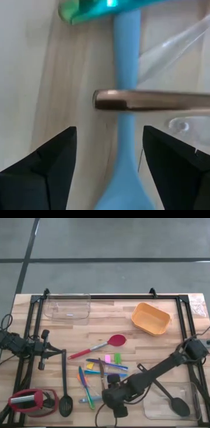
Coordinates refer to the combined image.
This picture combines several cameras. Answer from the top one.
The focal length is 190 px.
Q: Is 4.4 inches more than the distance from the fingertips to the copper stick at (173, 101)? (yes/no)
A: Yes
